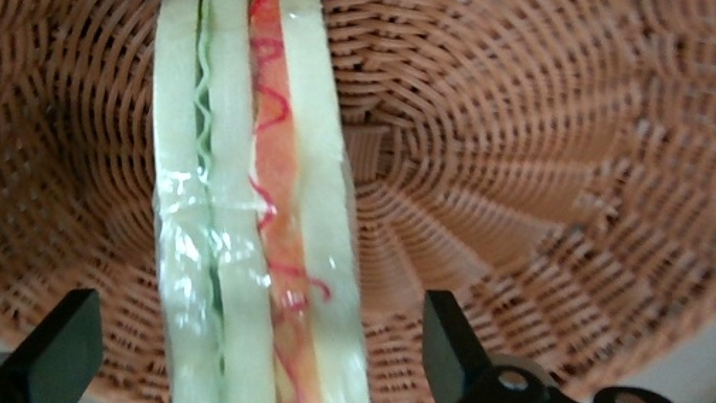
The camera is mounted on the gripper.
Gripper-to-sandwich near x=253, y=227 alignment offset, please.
The end effector points straight at the sandwich near x=253, y=227 after shifting 1 mm to the left and 30 mm up.
